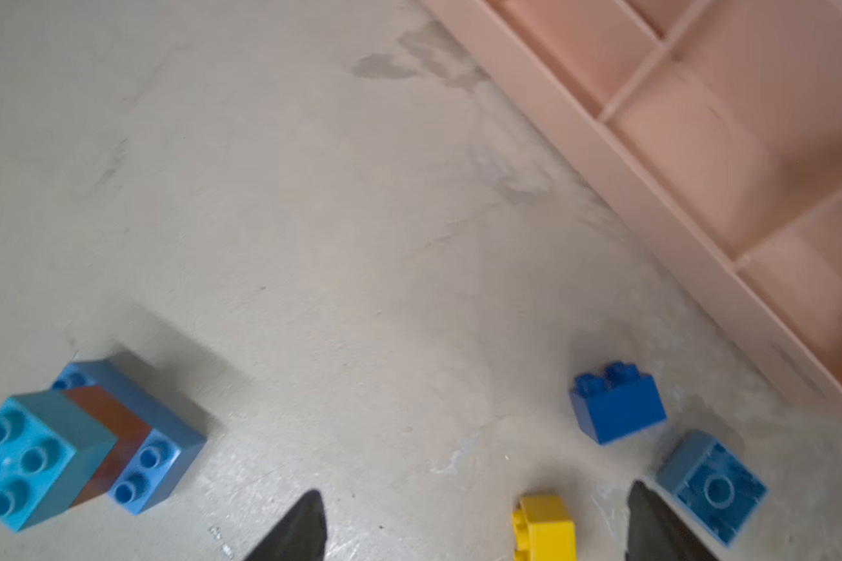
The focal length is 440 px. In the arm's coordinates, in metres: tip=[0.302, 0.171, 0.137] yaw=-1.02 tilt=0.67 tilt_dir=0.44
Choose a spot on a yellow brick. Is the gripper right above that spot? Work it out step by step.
Yellow brick: pixel (547, 553)
Going straight down, the gripper lands at: (459, 442)
Offset right in the picture ≈ 0.036 m
Offset up in the picture ≈ -0.036 m
Picture right, in the arm's axes = (cos(yaw), sin(yaw)) = (cos(-1.02), sin(-1.02)) = (0.523, -0.852)
Picture up, in the arm's axes = (-sin(yaw), cos(yaw)) = (0.852, 0.523)
Move = offset right * picture right + offset up * picture up = 0.036 * (0.523, -0.852) + (-0.036) * (0.852, 0.523) = (-0.012, -0.050) m
Target = tip + move = (0.302, 0.171) + (-0.012, -0.050) = (0.290, 0.121) m
Length of the move = sqrt((-0.012)^2 + (-0.050)^2) = 0.051 m
Lined up (within 0.02 m)? 0.051 >= 0.02, so no
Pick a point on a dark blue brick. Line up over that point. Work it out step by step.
Dark blue brick: pixel (616, 407)
Going straight down, the gripper lands at: (459, 442)
Offset right in the picture ≈ 0.067 m
Offset up in the picture ≈ 0.019 m
Picture right, in the arm's axes = (cos(yaw), sin(yaw)) = (cos(-1.02), sin(-1.02)) = (0.523, -0.852)
Picture up, in the arm's axes = (-sin(yaw), cos(yaw)) = (0.852, 0.523)
Move = offset right * picture right + offset up * picture up = 0.067 * (0.523, -0.852) + 0.019 * (0.852, 0.523) = (0.051, -0.047) m
Target = tip + move = (0.302, 0.171) + (0.051, -0.047) = (0.353, 0.124) m
Length of the move = sqrt(0.051^2 + (-0.047)^2) = 0.069 m
Lined up before the move (within 0.02 m)? 0.069 >= 0.02, so no
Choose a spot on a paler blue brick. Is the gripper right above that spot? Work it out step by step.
Paler blue brick: pixel (711, 485)
Going straight down, the gripper lands at: (459, 442)
Offset right in the picture ≈ 0.117 m
Offset up in the picture ≈ -0.016 m
Picture right, in the arm's axes = (cos(yaw), sin(yaw)) = (cos(-1.02), sin(-1.02)) = (0.523, -0.852)
Picture up, in the arm's axes = (-sin(yaw), cos(yaw)) = (0.852, 0.523)
Move = offset right * picture right + offset up * picture up = 0.117 * (0.523, -0.852) + (-0.016) * (0.852, 0.523) = (0.048, -0.108) m
Target = tip + move = (0.302, 0.171) + (0.048, -0.108) = (0.350, 0.063) m
Length of the move = sqrt(0.048^2 + (-0.108)^2) = 0.118 m
Lined up (within 0.02 m)? 0.118 >= 0.02, so no
